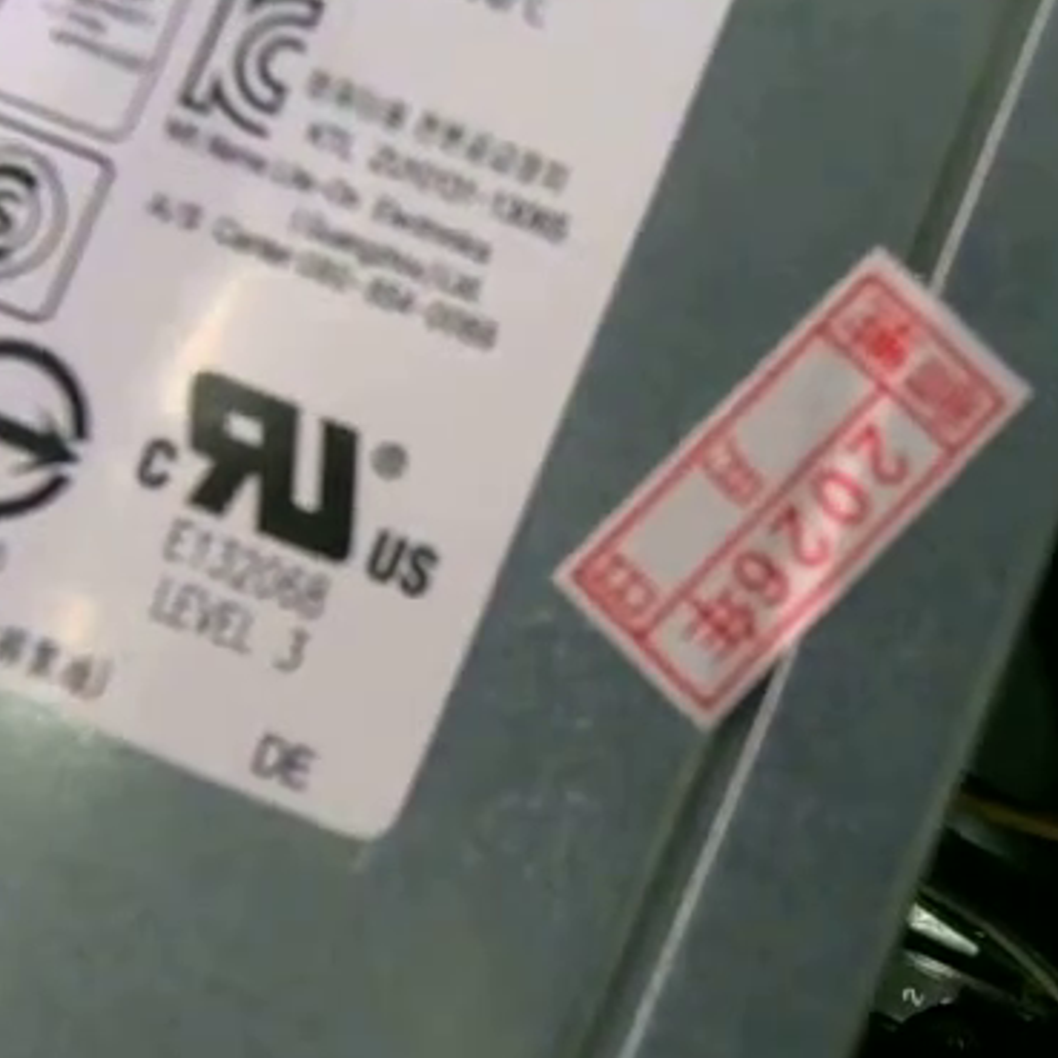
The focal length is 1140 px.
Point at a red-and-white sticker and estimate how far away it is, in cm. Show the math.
Pixel: (795, 494)
Edge pixels: (627, 656), (956, 321)
Size in pixels = sqrt((956 - 627)^2 + (656 - 321)^2) = 470 px
True size ≈ 1.5 cm
Depth = focal length * true size / size in pixels = 1140 * 1.5 / 470 = 3.6 cm
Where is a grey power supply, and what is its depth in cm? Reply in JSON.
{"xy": [110, 924], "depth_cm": 3.5}
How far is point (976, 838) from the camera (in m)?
0.182
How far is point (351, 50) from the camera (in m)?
0.037
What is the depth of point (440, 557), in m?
0.036
